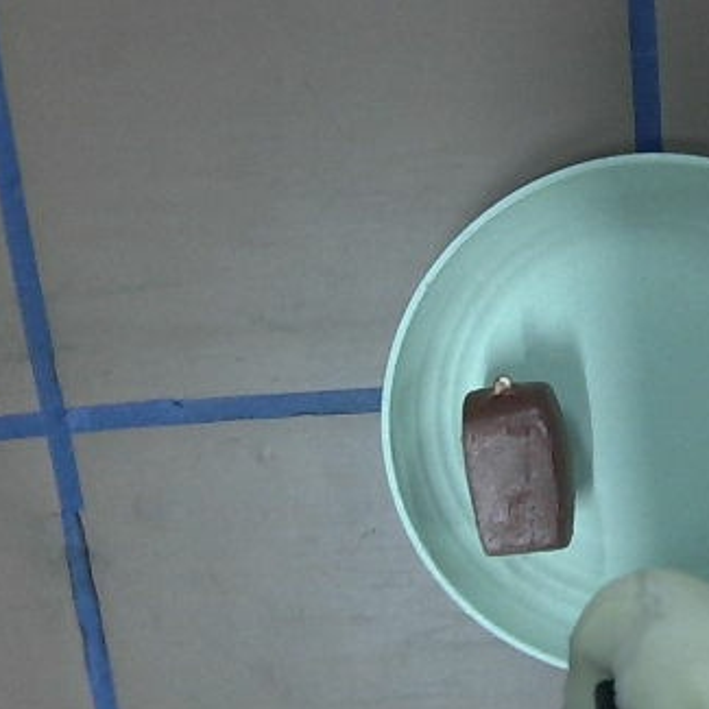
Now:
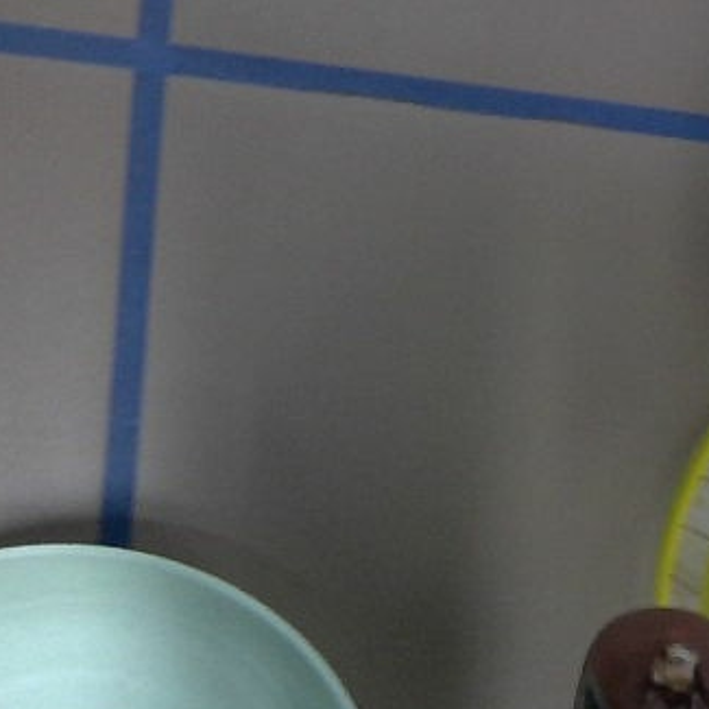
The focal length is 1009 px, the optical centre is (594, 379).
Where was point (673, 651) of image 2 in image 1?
moved
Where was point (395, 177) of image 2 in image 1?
out of view
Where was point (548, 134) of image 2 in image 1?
out of view
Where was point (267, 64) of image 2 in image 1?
out of view
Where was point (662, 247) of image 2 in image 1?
out of view
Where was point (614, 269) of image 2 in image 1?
out of view
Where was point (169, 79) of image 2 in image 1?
out of view
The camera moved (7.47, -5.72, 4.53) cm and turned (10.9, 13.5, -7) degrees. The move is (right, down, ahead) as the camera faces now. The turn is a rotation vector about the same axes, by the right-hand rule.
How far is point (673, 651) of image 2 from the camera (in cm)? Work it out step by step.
In image 1: it moved, so can't triangulate
Depth ≈ 14.9 cm
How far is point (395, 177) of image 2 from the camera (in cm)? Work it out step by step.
In image 1: out of view, so can't triangulate
Depth ≈ 33.6 cm
